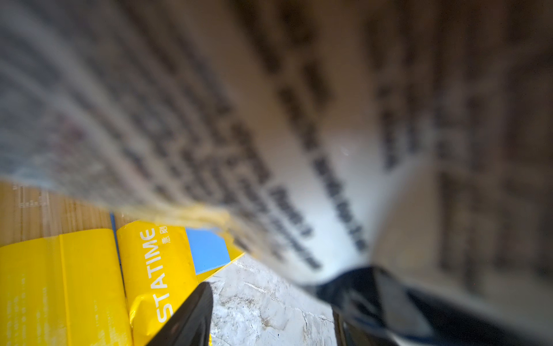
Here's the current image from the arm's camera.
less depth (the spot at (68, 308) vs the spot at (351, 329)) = The spot at (351, 329).
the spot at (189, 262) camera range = 25.8 centimeters.
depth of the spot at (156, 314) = 20.1 centimeters.
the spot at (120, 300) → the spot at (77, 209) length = 10.6 centimeters.
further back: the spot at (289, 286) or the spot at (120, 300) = The spot at (289, 286).
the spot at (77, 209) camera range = 21.6 centimeters.
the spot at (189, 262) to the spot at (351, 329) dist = 24.0 centimeters.
